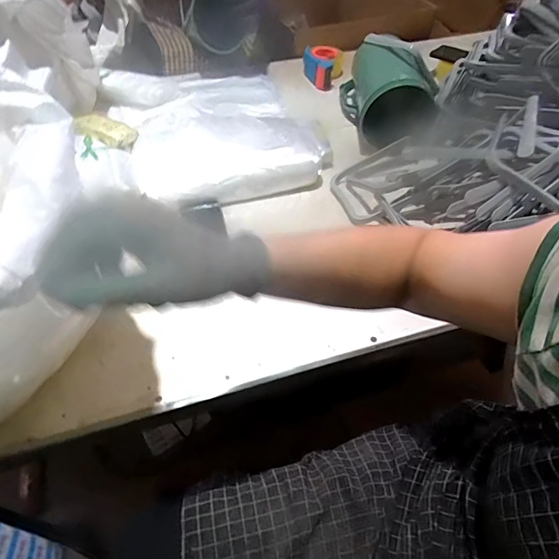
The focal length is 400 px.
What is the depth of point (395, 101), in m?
0.869
